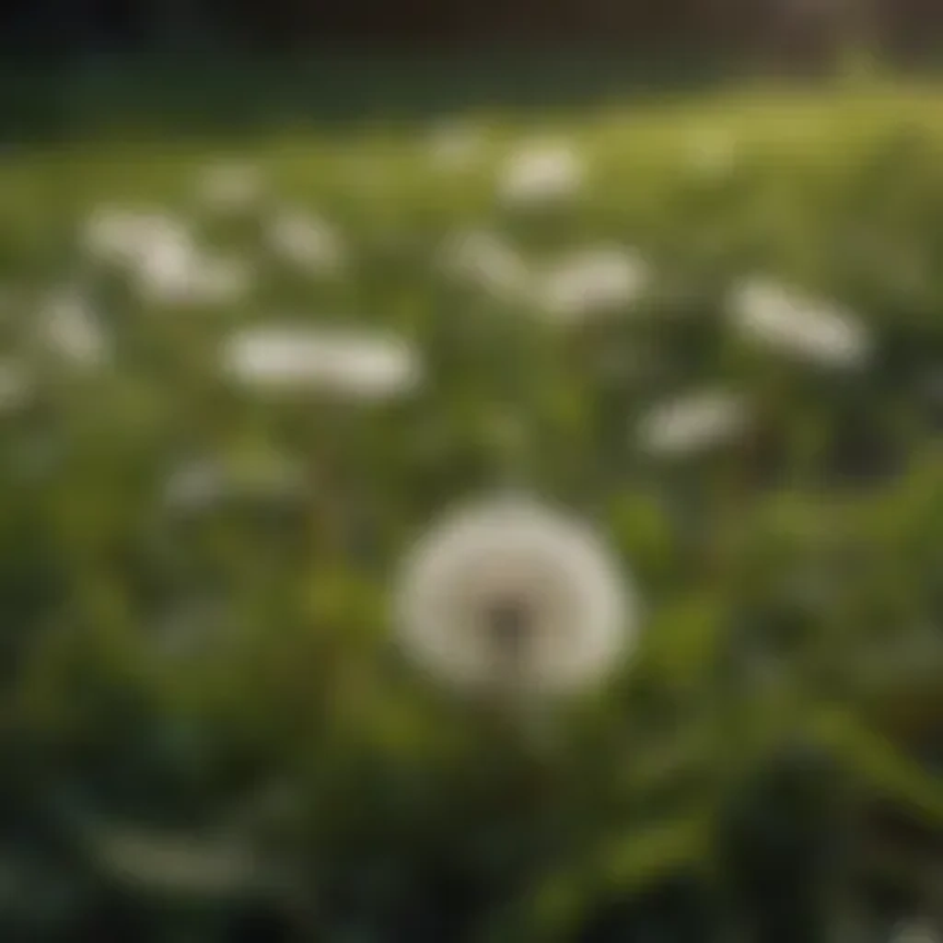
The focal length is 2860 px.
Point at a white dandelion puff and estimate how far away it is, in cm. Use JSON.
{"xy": [514, 601], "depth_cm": 53.8}
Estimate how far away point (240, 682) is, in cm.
54.8
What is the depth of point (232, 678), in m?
0.549
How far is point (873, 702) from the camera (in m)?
0.546
